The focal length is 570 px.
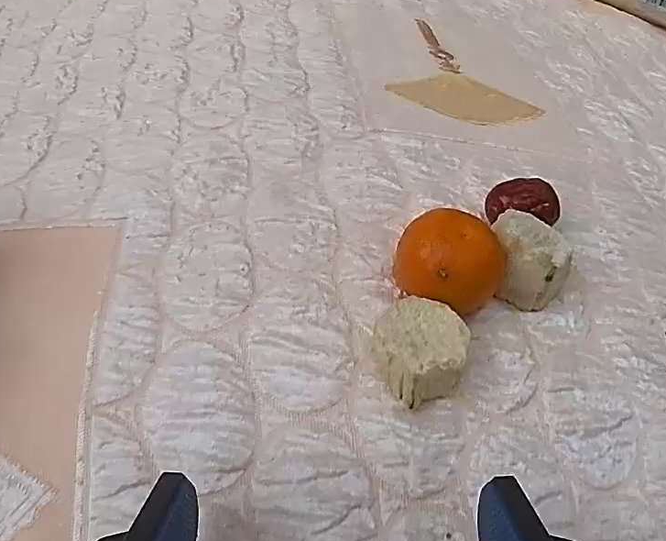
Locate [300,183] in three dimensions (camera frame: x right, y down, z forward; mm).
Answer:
(-12, -32, 204)

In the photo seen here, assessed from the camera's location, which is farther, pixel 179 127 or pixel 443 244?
pixel 179 127

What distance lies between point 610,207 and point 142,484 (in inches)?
8.03

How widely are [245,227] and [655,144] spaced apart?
0.712ft

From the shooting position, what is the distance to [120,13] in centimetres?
29.1

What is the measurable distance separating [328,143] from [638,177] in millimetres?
144

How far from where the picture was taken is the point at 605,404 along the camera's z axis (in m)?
0.155

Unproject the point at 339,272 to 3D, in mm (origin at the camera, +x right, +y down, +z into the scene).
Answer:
(2, 1, 179)

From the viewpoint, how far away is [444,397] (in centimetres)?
15.3

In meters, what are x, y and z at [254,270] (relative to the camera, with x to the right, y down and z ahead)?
(-0.025, 0.000, 0.176)

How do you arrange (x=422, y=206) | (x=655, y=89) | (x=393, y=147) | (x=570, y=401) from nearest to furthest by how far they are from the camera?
(x=570, y=401) → (x=422, y=206) → (x=393, y=147) → (x=655, y=89)

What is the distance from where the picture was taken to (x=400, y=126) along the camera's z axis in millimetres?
234

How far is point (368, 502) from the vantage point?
0.431ft

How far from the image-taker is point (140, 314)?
16.1cm

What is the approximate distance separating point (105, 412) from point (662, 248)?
0.215 metres

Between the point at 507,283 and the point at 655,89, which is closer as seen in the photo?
the point at 507,283

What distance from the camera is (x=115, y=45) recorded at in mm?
265

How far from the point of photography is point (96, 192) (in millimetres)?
193

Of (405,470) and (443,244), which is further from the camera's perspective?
(443,244)

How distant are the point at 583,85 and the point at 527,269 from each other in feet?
0.580

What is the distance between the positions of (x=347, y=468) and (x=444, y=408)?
0.108ft

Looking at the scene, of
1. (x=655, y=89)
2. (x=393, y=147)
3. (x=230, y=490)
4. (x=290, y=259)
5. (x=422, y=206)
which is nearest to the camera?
(x=230, y=490)

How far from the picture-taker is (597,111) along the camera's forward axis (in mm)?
270
